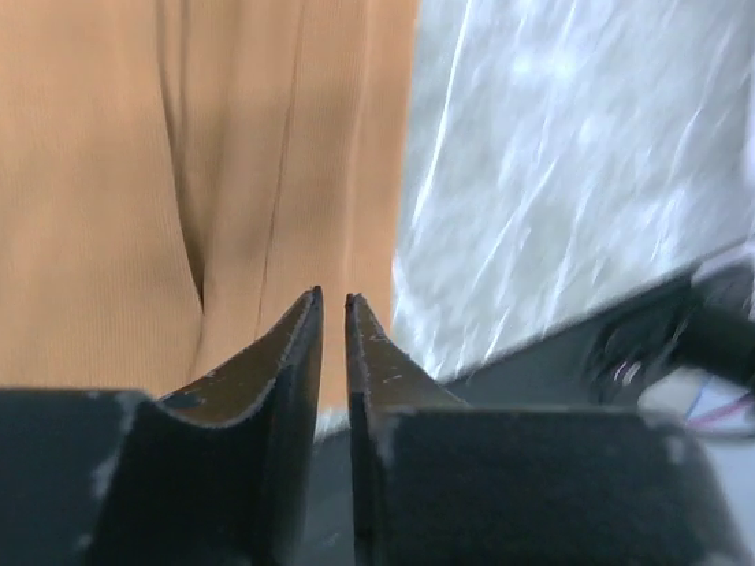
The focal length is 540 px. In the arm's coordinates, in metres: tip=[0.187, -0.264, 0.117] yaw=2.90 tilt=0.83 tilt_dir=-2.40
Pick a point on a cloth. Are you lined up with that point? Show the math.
Cloth: at (163, 93)
Spot straight below the gripper: (222, 237)
Gap right in the image ≈ -0.022 m
Gap up in the image ≈ 0.060 m
Image right, in the arm's axes = (cos(yaw), sin(yaw)) = (cos(2.90), sin(2.90)) = (-0.971, 0.239)
Image up, in the arm's axes = (-sin(yaw), cos(yaw)) = (-0.239, -0.971)
Move = gap right · image right + gap up · image up = -0.022 · (-0.971, 0.239) + 0.060 · (-0.239, -0.971) = (0.007, -0.064) m
Target = tip + move = (0.187, -0.264) + (0.007, -0.064) = (0.194, -0.328) m
Length of the move = √(0.007² + (-0.064)²) = 0.064 m
Lined up (within 0.02 m)? 0.064 ≥ 0.02, so no
